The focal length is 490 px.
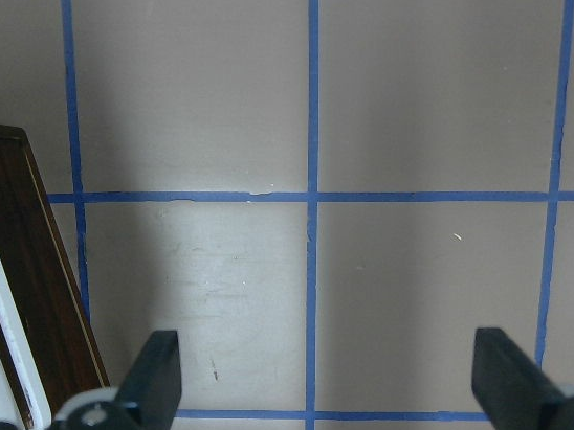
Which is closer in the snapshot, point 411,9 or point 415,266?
point 411,9

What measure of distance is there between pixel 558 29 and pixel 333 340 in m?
0.37

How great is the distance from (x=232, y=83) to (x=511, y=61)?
268 mm

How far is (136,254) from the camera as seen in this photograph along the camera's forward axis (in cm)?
50.6

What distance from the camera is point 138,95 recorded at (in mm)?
484

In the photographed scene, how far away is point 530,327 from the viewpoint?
0.50 metres

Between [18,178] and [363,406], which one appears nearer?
[18,178]

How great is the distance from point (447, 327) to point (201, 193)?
0.29 m

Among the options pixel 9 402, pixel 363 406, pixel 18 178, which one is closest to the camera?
pixel 9 402

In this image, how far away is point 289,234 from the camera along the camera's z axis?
19.59 inches

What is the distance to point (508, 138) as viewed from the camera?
0.48 meters

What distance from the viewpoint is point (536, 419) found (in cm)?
10.8

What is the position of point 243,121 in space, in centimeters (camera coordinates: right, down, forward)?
(-4.3, -9.2, 48.4)

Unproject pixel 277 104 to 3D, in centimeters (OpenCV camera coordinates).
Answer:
(-1.0, -10.8, 48.0)

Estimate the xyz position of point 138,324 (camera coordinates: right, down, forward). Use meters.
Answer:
(-0.156, 0.116, 0.516)

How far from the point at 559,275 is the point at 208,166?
0.37m

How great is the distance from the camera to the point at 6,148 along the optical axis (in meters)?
0.46

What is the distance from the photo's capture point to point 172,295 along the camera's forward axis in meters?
0.51

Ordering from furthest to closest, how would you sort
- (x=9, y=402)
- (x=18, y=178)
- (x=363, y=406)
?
(x=363, y=406) → (x=18, y=178) → (x=9, y=402)

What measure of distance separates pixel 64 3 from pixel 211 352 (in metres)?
0.38

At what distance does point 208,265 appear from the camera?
50.5 cm

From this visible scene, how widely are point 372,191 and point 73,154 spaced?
0.30 metres

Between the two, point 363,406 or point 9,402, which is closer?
point 9,402
